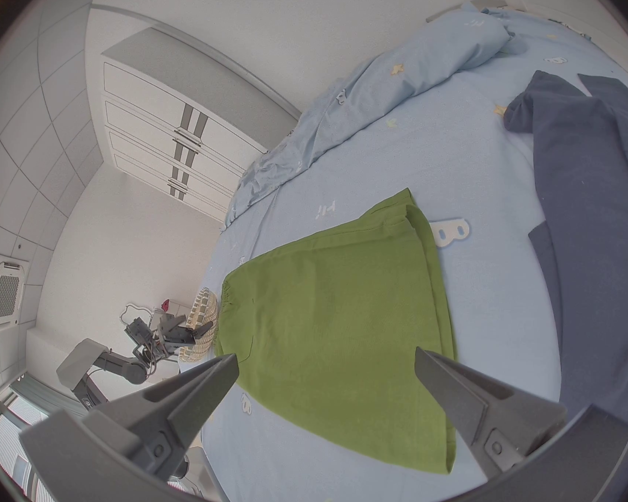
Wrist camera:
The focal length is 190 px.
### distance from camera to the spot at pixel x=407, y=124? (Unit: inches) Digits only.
11.5

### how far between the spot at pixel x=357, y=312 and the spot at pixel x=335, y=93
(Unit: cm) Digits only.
60.2

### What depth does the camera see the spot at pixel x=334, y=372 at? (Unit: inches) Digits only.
7.1

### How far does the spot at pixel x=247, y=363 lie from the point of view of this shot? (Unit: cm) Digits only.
27.7

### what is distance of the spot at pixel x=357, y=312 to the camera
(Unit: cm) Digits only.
19.8

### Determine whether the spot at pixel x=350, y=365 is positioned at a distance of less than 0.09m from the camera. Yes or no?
no

